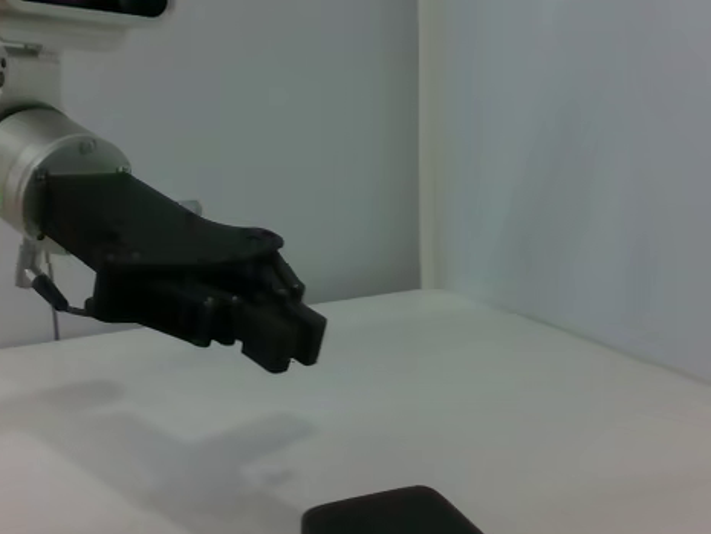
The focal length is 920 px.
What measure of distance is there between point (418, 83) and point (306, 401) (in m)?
0.385

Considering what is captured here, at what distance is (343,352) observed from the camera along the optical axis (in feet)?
2.493

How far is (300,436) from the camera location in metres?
0.597

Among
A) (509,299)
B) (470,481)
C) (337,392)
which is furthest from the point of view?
(509,299)

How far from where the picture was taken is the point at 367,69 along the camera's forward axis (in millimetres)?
880

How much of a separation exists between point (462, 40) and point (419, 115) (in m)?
0.101

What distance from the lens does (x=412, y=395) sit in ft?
2.170

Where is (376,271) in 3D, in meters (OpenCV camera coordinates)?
(0.022, 0.005, 0.958)

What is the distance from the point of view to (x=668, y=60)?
0.637m

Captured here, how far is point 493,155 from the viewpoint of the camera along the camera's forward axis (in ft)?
2.722

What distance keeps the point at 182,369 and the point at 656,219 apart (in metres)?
0.373

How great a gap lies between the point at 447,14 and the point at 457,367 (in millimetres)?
339

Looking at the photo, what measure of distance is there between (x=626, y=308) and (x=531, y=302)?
0.380 ft

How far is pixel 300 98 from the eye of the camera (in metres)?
0.855

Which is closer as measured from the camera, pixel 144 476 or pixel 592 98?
pixel 144 476

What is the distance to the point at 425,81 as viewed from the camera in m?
0.899

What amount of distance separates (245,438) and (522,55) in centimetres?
39.4

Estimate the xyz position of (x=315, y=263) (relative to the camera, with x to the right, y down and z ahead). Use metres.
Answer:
(-0.040, -0.003, 0.918)

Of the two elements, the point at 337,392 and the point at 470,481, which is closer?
the point at 470,481

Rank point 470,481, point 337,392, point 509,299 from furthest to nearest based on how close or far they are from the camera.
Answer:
1. point 509,299
2. point 337,392
3. point 470,481

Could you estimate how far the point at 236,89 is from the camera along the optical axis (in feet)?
2.688

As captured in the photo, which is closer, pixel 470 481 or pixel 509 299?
pixel 470 481

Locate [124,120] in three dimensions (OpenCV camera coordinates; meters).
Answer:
(-0.195, -0.124, 0.775)
